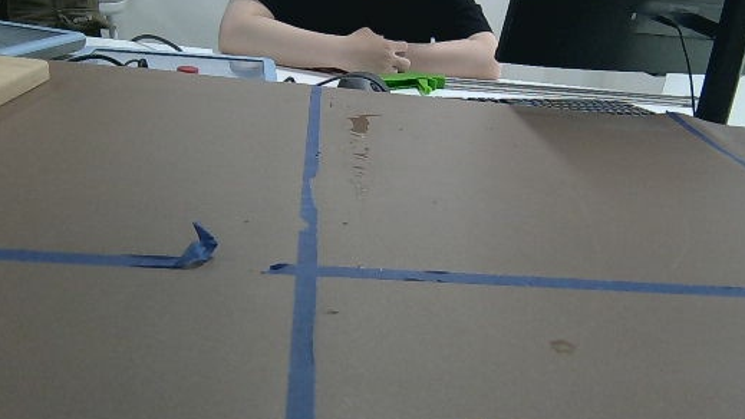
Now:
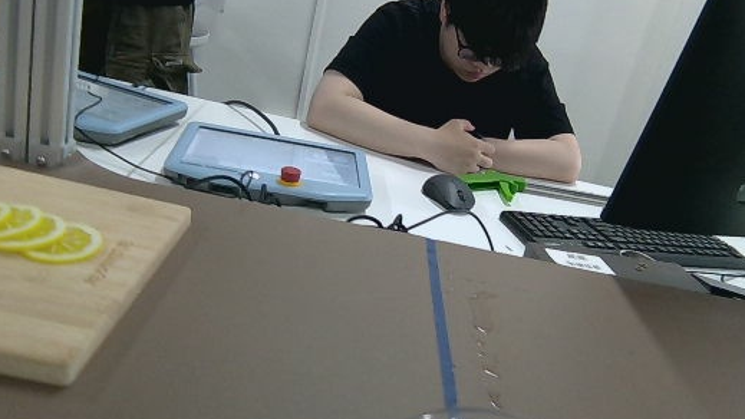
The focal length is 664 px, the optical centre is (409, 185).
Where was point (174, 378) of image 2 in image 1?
[3, 165]
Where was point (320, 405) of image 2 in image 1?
[164, 178]
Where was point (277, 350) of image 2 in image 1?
[126, 148]
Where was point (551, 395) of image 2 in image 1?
[422, 170]
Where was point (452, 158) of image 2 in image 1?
[366, 63]
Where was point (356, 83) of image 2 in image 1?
[264, 3]
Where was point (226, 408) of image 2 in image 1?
[56, 182]
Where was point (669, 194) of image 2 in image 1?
[559, 25]
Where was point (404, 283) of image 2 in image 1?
[280, 110]
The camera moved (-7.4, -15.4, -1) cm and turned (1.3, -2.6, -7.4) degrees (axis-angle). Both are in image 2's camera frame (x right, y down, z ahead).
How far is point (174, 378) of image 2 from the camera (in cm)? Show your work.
Match in image 1: (3, 165)
Lens distortion: small
Corrected for the turn = (3, 165) rotated by (-1.3, 2.6, 7.4) degrees = (48, 132)
Parallax in y = 132 − 378 = -246 px
Pixels from centre = 132 − 185 = -53 px
Depth = (focal length × move down − pixels from centre × move ahead) ÷ parallax = (664 × (-15.4) − (-53) × (-1)) ÷ (-246) = (-10225.6 − 53) ÷ (-246) = -10278.6 ÷ (-246) = 41.8 cm
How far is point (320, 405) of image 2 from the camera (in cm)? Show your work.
Match in image 1: (164, 178)
Lens distortion: small
Corrected for the turn = (164, 178) rotated by (-1.3, 2.6, 7.4) degrees = (200, 164)
Parallax in y = 164 − 405 = -241 px
Pixels from centre = 164 − 185 = -21 px
Depth = (focal length × move down − pixels from centre × move ahead) ÷ parallax = (664 × (-15.4) − (-21) × (-1)) ÷ (-241) = (-10225.6 − 21) ÷ (-241) = -10246.6 ÷ (-241) = 42.5 cm
